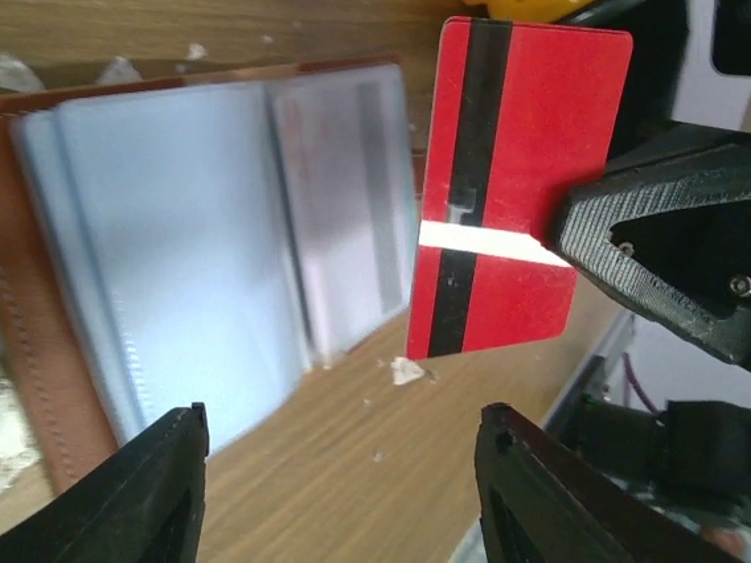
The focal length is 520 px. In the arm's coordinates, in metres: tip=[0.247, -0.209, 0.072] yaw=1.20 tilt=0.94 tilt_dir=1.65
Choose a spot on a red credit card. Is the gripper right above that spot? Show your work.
Red credit card: at (528, 94)
Spot straight below the gripper: (172, 379)
Error right in the picture: about 0.054 m
Error up in the picture: about 0.067 m
Picture right, in the arm's axes = (cos(yaw), sin(yaw)) = (cos(1.20), sin(1.20)) = (0.362, 0.932)
Picture up, in the arm's axes = (-sin(yaw), cos(yaw)) = (-0.932, 0.362)
Move = error right * picture right + error up * picture up = 0.054 * (0.362, 0.932) + 0.067 * (-0.932, 0.362) = (-0.043, 0.075) m
Target = tip + move = (0.247, -0.209) + (-0.043, 0.075) = (0.204, -0.134) m
Length of the move = sqrt((-0.043)^2 + 0.075^2) = 0.086 m
Lined up (within 0.02 m)? 0.086 >= 0.02, so no
